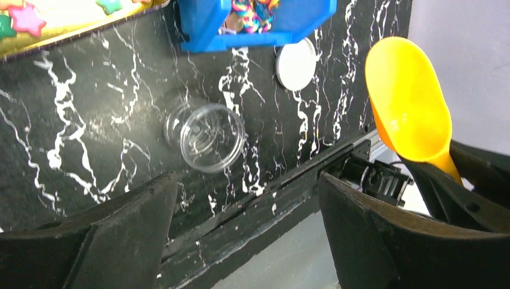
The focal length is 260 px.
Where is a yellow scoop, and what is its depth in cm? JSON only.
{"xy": [411, 112], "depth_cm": 24.1}
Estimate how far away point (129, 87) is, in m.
0.29
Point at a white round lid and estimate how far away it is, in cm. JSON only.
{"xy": [296, 62], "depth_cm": 42.7}
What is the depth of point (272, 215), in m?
0.53
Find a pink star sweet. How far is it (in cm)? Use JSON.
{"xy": [29, 23], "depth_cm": 21.1}
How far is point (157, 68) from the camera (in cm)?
30.2
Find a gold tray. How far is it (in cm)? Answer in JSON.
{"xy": [47, 21], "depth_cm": 21.9}
